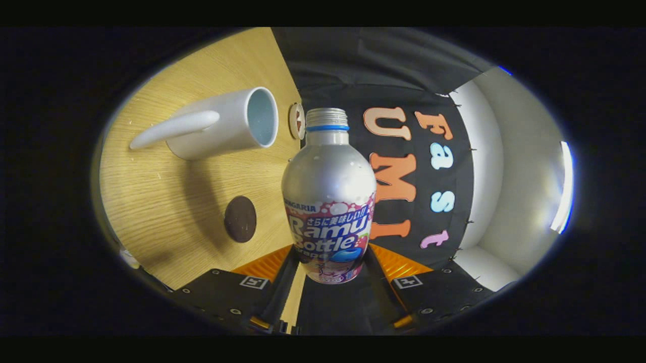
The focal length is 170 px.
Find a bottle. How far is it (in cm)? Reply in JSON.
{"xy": [328, 177], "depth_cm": 8.4}
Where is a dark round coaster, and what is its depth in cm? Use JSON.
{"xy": [240, 210], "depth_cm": 24.6}
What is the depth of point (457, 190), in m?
0.755
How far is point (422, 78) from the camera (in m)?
0.575
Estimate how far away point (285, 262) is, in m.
0.107
